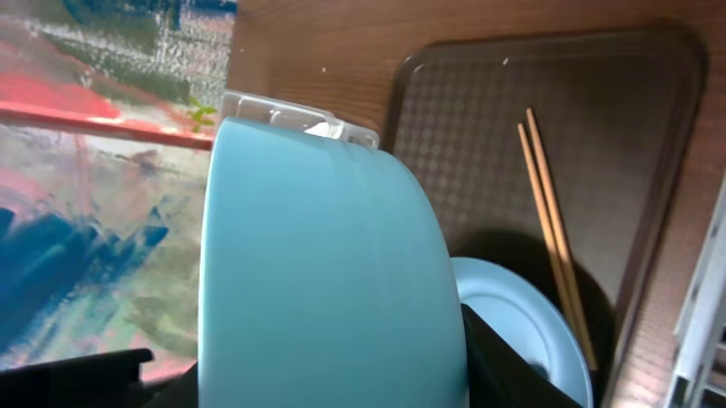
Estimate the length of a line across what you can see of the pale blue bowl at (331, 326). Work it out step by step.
Real span ≈ 5.3 cm
Opposite edges: (202, 262), (449, 262)
Span in the image = 449 - 202 = 247 px
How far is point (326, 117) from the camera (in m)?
0.44
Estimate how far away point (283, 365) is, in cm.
6.3
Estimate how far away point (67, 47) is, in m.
0.67
